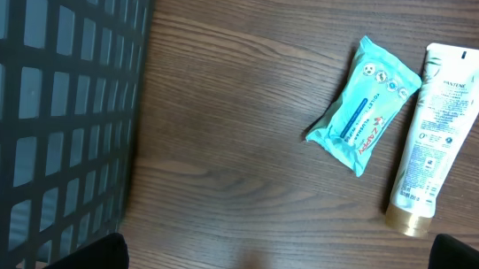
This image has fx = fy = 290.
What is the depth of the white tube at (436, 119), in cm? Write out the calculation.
Real size: about 21.7 cm
Edge pixels: (387, 225), (469, 49)
Size in the image = sqrt((469 - 387)^2 + (225 - 49)^2) = 194 px
Depth = focal length * real size / size in the image = 290 * 21.7 / 194 = 32.4 cm
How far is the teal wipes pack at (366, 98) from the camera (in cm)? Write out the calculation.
Real size: about 12.5 cm
Edge pixels: (330, 153), (395, 56)
Size in the image = sqrt((395 - 330)^2 + (153 - 56)^2) = 117 px
Depth = focal length * real size / size in the image = 290 * 12.5 / 117 = 31.0 cm
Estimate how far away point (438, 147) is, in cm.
30.7
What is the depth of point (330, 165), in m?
0.348
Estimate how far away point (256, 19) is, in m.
0.322
